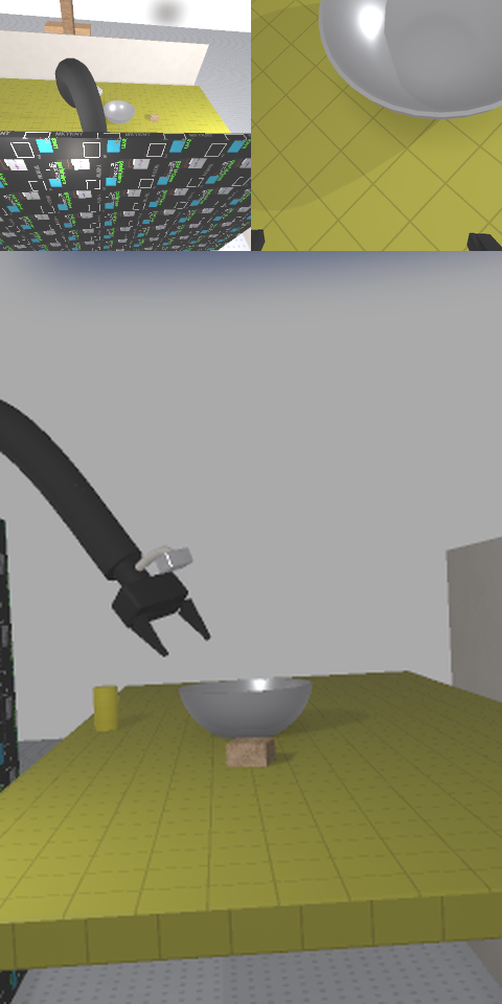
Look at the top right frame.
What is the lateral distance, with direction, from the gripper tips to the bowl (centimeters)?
7.5 cm right
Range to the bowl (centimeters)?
~24.5 cm
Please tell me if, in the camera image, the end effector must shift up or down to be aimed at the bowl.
Up
